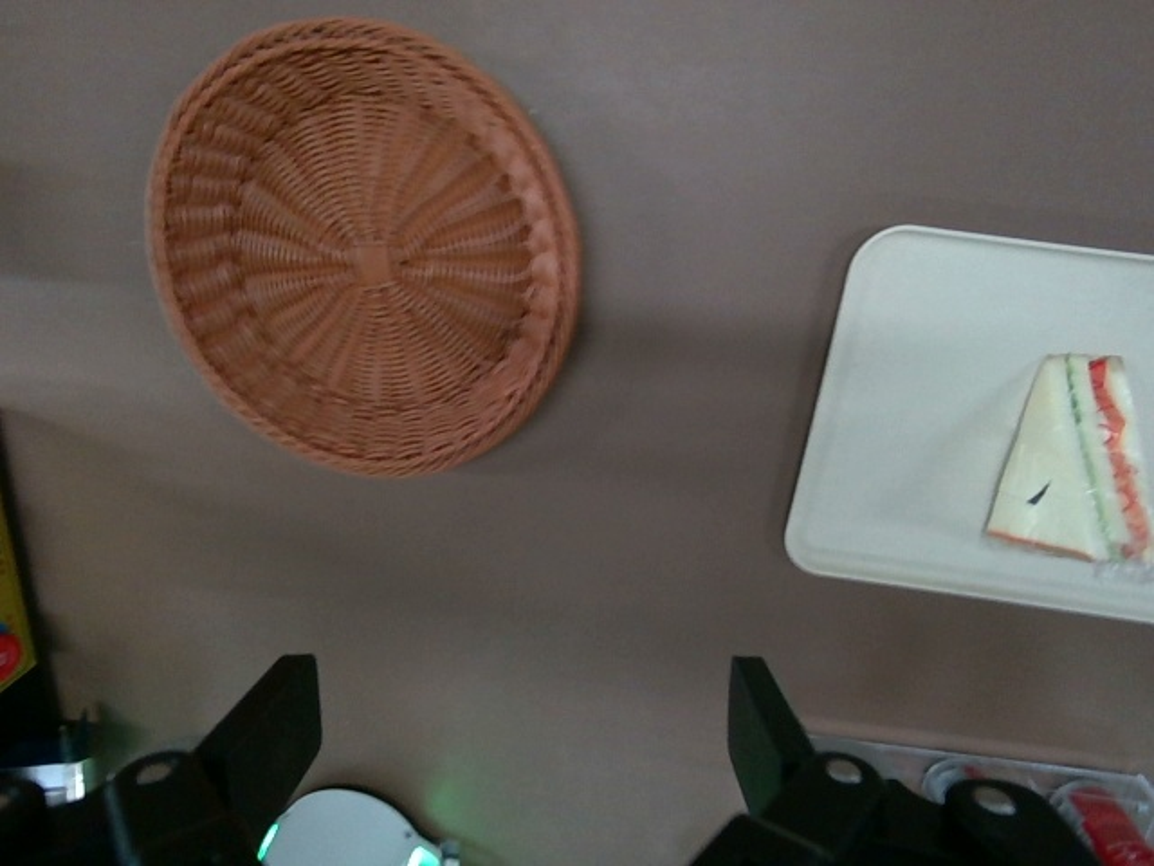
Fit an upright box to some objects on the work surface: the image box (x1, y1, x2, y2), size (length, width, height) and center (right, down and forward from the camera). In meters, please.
brown wicker basket: [150, 20, 579, 476], [0.282, 0.278, 0.052], [-0.139, -0.116, 0.483] m

